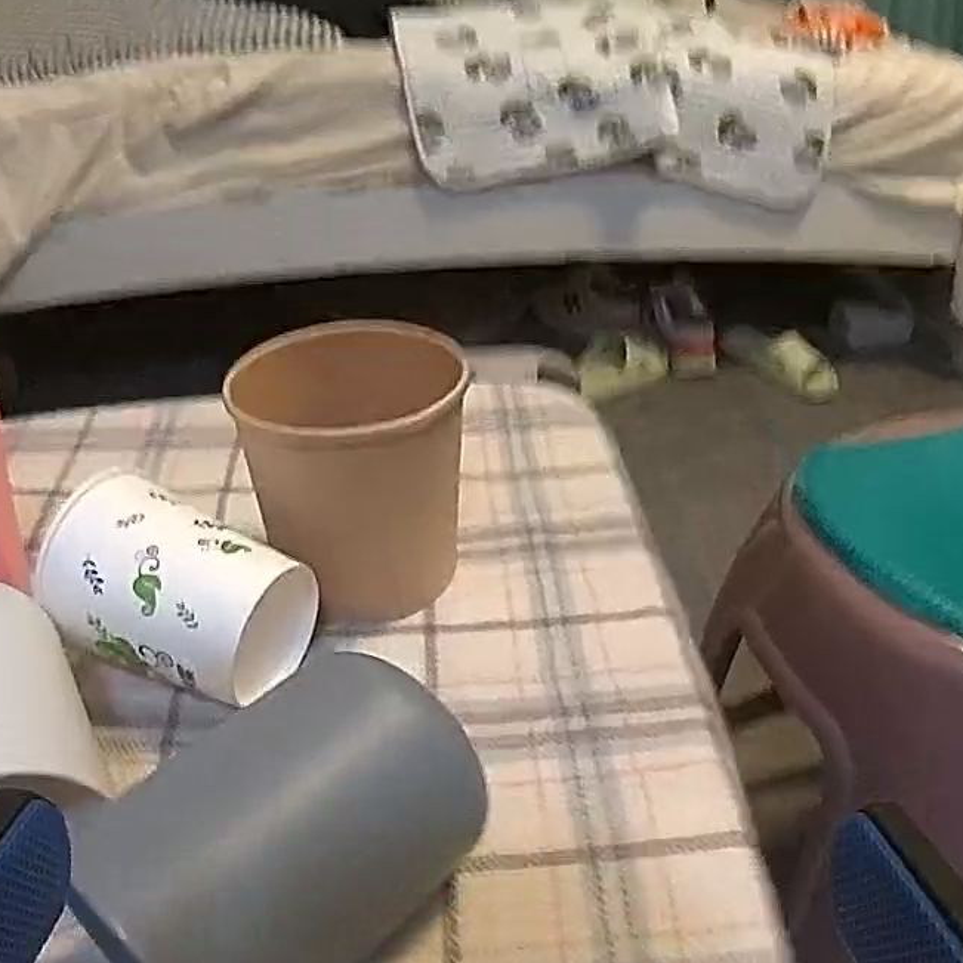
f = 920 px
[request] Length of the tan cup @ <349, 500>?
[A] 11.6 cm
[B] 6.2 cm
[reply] A
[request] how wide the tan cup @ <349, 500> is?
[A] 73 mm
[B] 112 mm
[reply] A
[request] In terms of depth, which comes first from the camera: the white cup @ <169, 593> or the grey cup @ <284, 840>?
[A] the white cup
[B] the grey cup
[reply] B
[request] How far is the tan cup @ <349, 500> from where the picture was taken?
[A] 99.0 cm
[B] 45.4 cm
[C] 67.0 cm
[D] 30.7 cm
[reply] D
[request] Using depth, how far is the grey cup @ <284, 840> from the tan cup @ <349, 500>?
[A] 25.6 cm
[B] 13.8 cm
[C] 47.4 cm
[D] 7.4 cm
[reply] B
